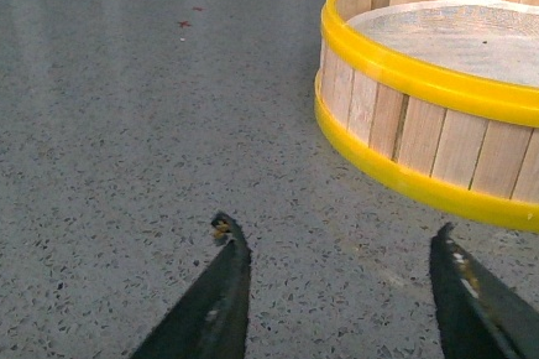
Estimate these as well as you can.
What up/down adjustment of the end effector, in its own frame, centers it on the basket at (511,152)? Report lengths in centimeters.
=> down by 3.6 centimeters
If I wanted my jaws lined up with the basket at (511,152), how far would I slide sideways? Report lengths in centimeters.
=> right by 8.4 centimeters
